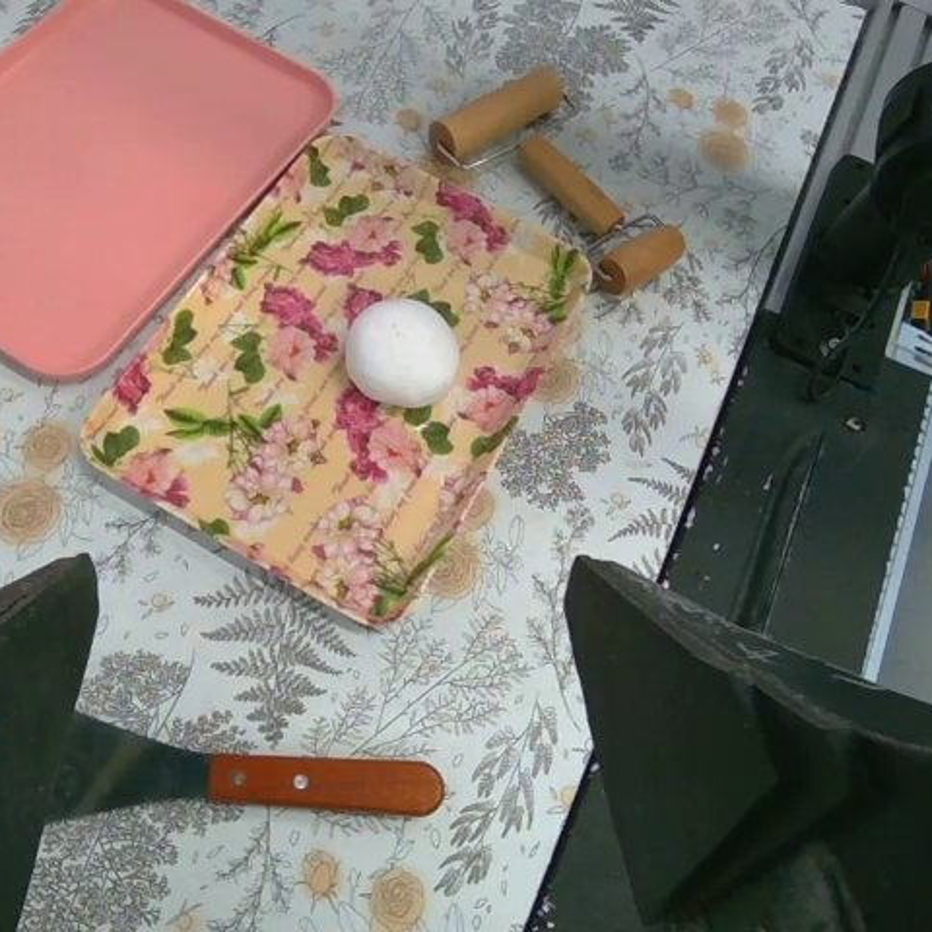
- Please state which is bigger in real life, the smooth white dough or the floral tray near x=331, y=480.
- The floral tray
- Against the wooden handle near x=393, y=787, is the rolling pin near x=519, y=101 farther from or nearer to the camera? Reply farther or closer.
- Farther
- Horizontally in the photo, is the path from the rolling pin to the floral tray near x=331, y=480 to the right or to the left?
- Left
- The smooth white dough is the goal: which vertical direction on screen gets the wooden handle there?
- Up
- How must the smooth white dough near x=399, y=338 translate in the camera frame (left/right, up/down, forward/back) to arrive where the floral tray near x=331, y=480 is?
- Left by 39 mm, then down by 82 mm, then forward by 3 mm
